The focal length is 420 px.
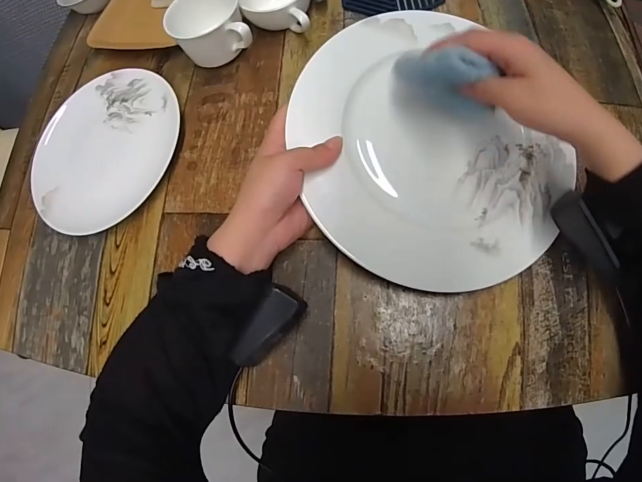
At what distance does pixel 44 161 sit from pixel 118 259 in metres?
0.163

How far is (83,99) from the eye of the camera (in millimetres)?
418

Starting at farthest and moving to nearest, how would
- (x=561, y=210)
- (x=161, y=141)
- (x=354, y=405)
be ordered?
(x=161, y=141)
(x=354, y=405)
(x=561, y=210)

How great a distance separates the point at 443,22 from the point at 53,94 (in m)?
0.487

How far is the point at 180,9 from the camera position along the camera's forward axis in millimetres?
364

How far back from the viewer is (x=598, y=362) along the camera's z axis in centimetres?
28.4

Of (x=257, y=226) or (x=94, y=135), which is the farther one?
(x=94, y=135)

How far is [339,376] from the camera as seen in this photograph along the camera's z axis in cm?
31.5

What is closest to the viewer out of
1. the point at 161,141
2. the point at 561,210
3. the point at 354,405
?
the point at 561,210

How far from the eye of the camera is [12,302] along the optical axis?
0.369 metres

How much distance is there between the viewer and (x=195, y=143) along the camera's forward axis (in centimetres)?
39.1

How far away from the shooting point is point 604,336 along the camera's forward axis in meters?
0.289

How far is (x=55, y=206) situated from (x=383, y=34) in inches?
14.72

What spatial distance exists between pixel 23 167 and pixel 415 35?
1.565ft

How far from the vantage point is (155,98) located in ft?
1.320

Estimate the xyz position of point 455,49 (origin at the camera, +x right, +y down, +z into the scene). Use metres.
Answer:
(0.091, -0.124, 0.247)

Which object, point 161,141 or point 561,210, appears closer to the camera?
point 561,210

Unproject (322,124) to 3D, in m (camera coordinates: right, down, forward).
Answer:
(0.002, -0.094, 0.333)

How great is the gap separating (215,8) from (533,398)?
0.453m

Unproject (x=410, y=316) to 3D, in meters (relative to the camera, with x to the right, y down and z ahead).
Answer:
(0.070, 0.059, 0.320)

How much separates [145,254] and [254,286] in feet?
0.455

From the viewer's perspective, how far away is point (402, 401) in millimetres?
304
